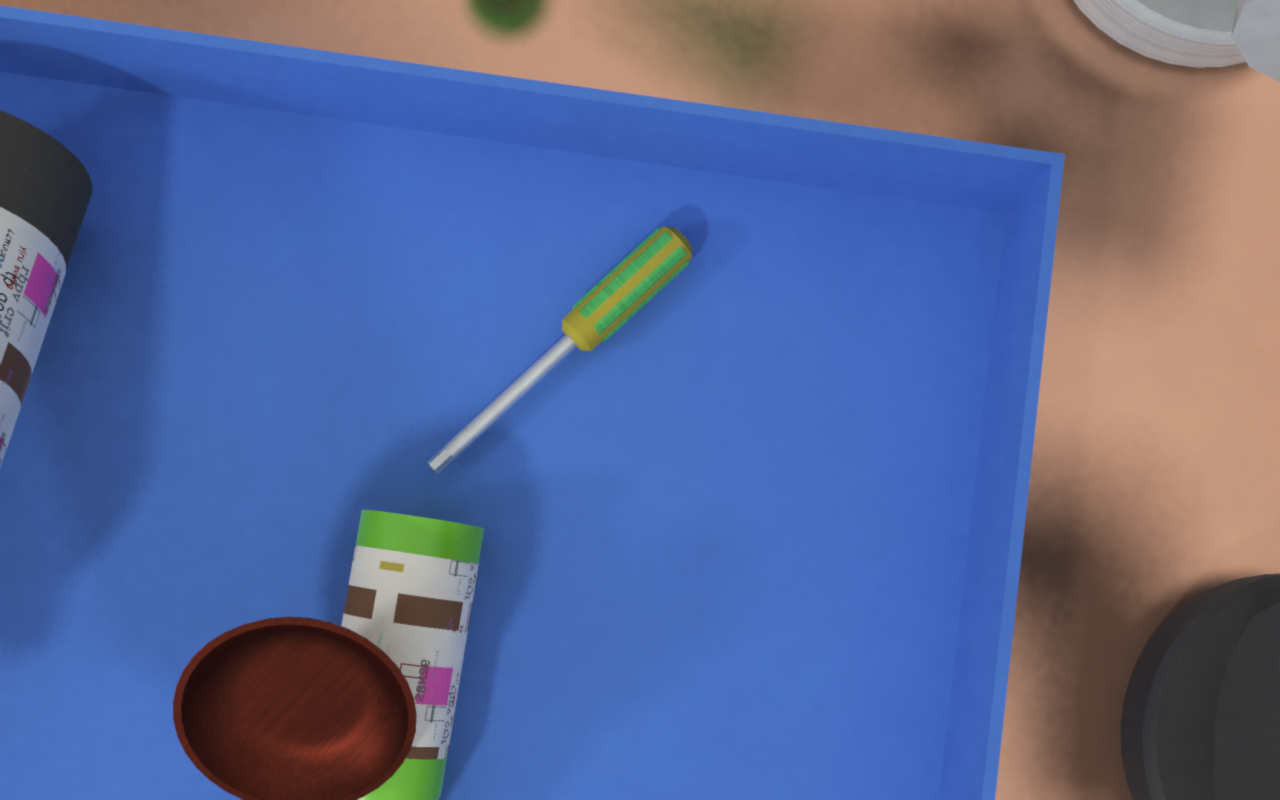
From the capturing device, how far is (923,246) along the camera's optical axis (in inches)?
24.60

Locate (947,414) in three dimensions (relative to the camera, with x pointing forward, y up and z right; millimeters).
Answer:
(614, -6, 136)

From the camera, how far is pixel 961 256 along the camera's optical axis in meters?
0.624

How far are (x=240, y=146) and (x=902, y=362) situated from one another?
31.6 centimetres

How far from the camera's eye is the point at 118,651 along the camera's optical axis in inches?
23.67

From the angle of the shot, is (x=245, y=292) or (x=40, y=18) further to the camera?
(x=245, y=292)

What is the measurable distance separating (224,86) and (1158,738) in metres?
0.484

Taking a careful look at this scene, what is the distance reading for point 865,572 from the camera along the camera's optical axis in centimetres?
60.4

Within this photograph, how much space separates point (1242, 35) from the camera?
483 mm

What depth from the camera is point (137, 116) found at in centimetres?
63.5

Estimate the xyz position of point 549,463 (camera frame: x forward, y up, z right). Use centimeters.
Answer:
(61.2, -2.8, -4.0)

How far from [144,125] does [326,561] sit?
0.218 m

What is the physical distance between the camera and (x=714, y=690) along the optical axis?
0.598 meters

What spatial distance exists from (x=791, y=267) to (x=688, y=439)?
0.298 feet

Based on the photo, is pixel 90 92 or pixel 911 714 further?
pixel 90 92

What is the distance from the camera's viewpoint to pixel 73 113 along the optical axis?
63.6 centimetres

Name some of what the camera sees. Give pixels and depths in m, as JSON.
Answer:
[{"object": "screwdriver", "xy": [589, 323], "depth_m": 0.601}]
